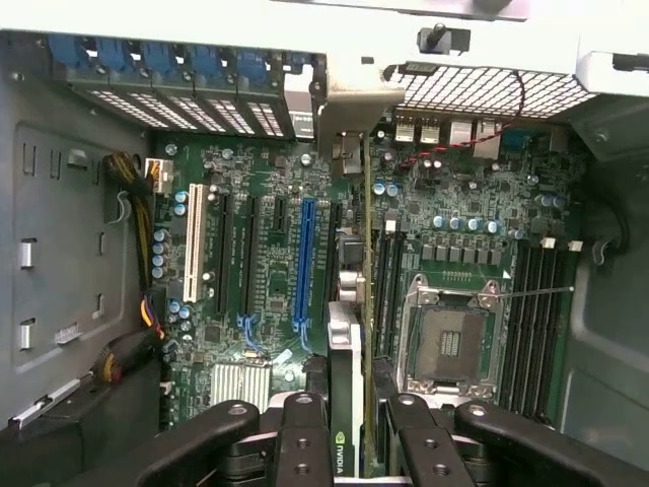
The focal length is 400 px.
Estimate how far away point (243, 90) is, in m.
0.188
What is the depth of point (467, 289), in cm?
30.4
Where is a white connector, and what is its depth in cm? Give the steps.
Location: (197, 212)
Edge pixels: (192, 302), (199, 184)
Size in the image = √((199 − 192)² + (302 − 184)²) = 118 px
Actual size ≈ 8.5 cm
Distance = focal length × actual size ÷ size in the image = 400 × 8.5 ÷ 118 = 28.8 cm
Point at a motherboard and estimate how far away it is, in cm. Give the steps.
Location: (260, 237)
Edge pixels: (155, 281), (568, 261)
Size in the image = √((568 − 155)² + (281 − 261)²) = 413 px
Actual size ≈ 31.3 cm
Distance = focal length × actual size ÷ size in the image = 400 × 31.3 ÷ 413 = 30.3 cm
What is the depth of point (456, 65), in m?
0.148
